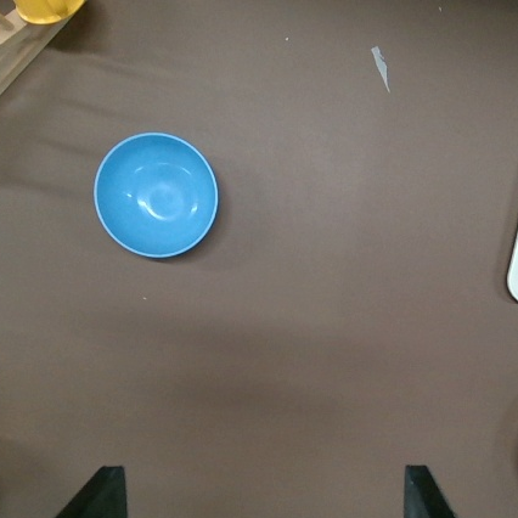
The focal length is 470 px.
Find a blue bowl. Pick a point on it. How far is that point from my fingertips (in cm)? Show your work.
Where the fingertips would meet: at (268, 475), depth ≈ 16.4 cm
Blue bowl: at (156, 185), depth ≈ 54.5 cm
Ahead = object depth - fingertip depth = 54.5 - 16.4 = 38.1 cm
Right of the fingertips ≈ -15.4 cm
Down from the fingertips ≈ -19.2 cm
Distance = √(ahead² + right² + down²) = √(38.1² + (-15.4)² + (-19.2)²) = 45.4 cm
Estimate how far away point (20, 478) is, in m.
0.600
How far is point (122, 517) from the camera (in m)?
0.147
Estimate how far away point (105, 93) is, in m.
0.543
